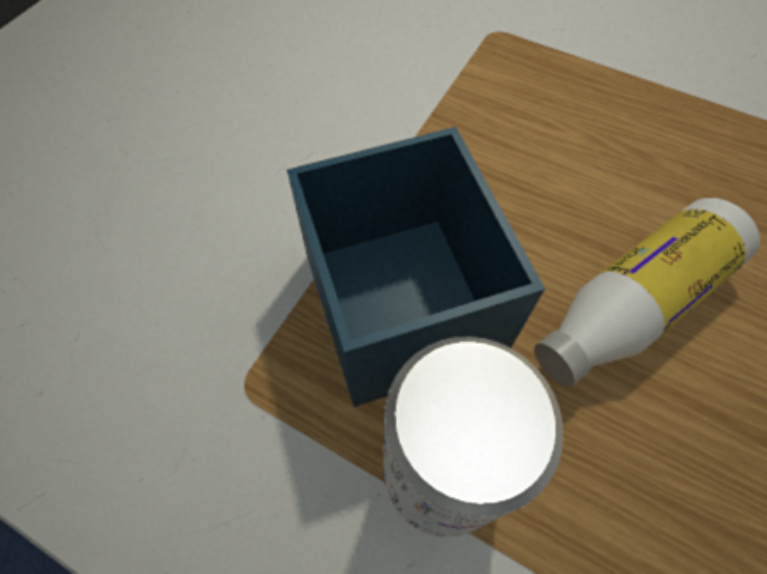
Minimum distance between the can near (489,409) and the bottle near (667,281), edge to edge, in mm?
51 mm.
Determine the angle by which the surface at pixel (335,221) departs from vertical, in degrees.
0 deg.
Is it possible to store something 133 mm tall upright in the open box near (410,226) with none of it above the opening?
No.
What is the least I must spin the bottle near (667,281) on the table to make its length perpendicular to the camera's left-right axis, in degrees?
53 deg.
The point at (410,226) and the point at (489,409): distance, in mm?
196 mm.
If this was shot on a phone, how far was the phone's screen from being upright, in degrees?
62 deg.
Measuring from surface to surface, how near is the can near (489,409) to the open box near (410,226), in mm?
18 mm.
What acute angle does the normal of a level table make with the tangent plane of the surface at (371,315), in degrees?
90 deg.
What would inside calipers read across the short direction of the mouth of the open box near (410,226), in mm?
91 mm.
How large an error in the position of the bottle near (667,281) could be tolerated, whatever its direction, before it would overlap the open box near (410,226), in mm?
12 mm.
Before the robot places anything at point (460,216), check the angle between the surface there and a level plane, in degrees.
90 deg.
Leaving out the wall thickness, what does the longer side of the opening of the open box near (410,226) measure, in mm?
102 mm.
